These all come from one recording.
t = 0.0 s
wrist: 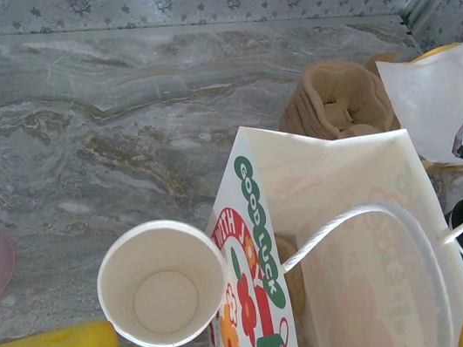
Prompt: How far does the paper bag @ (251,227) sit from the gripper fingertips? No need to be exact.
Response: Roughly 11 centimetres.

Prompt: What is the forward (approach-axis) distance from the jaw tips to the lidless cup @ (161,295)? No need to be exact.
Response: About 20 centimetres along the axis.

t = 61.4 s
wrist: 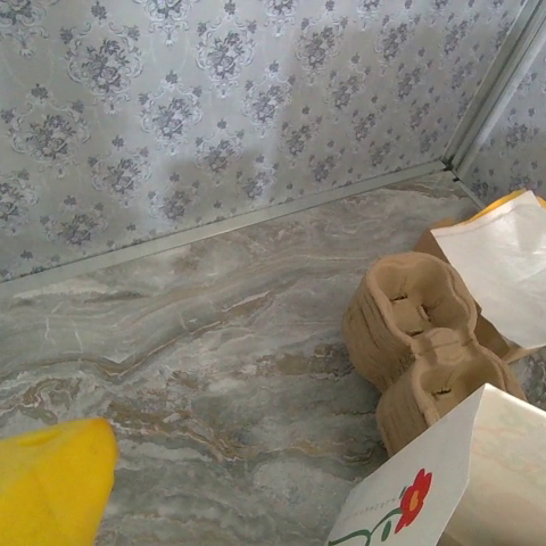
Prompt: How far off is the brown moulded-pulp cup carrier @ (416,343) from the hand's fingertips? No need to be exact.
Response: approx 34 centimetres

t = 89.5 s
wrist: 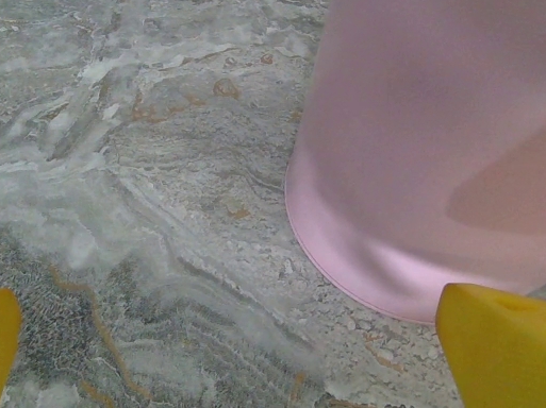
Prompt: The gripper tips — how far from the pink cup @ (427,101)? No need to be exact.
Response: 6 centimetres from the fingertips.

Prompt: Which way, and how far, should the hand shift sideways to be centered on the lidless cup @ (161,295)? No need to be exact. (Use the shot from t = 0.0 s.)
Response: Maybe 12 centimetres left.

